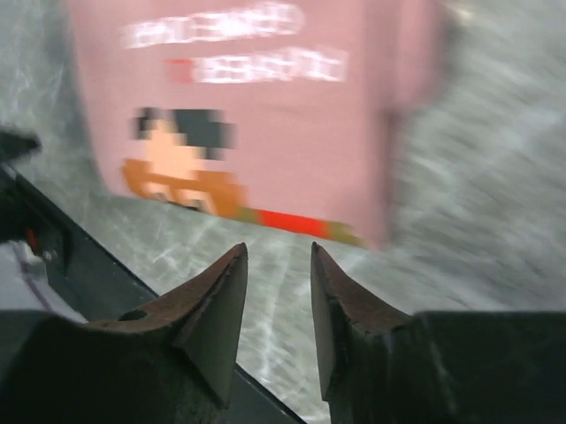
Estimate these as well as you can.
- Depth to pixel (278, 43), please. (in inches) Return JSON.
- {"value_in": 6.3}
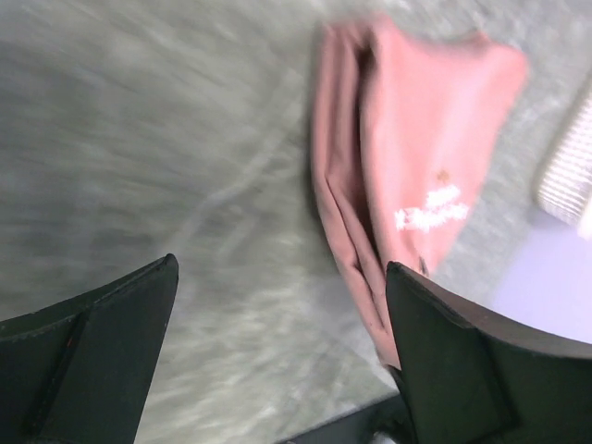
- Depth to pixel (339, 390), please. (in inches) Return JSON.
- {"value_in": 16.0}
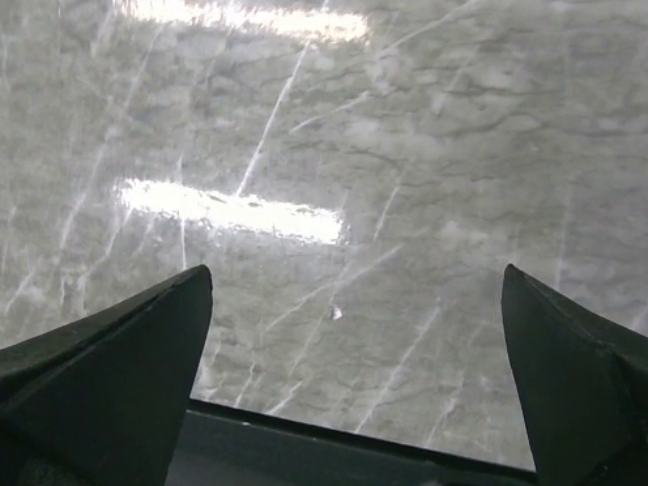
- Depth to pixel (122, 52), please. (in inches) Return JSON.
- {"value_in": 11.2}
